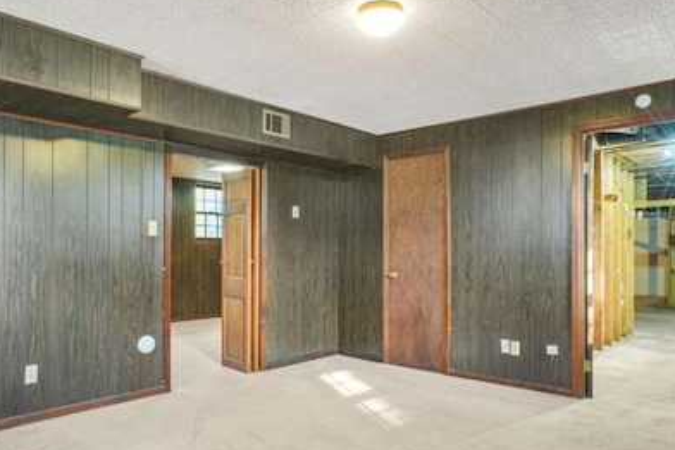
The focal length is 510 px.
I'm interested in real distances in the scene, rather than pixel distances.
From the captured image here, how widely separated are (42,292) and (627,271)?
24.4 feet

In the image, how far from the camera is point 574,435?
3.23m

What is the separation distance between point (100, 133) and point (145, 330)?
1561 millimetres

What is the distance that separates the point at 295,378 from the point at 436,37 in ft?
10.2

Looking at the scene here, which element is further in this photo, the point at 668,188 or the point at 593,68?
the point at 668,188

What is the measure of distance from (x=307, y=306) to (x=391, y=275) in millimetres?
966

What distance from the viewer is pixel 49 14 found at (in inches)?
106

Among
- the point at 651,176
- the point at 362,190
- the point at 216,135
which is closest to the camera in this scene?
the point at 216,135

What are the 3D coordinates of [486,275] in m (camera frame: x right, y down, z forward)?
(1.37, 0.47, 4.74)

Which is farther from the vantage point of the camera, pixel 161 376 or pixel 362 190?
pixel 362 190

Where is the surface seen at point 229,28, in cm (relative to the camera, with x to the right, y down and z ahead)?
(-60, -108, 291)

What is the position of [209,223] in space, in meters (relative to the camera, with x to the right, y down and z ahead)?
(-2.32, -0.01, 9.15)

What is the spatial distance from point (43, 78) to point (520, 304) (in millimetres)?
3941

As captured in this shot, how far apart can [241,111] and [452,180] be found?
212 cm

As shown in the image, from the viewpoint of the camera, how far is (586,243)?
13.9ft

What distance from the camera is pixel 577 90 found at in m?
4.07

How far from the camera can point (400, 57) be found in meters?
3.40

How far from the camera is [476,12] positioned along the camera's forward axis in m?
2.77

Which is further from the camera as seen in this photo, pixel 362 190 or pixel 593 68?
pixel 362 190

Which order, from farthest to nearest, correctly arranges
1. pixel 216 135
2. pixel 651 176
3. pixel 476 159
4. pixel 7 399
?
pixel 651 176, pixel 476 159, pixel 216 135, pixel 7 399

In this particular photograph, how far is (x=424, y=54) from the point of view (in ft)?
11.0

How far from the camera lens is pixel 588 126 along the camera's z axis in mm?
4229

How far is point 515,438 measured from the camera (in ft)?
10.3
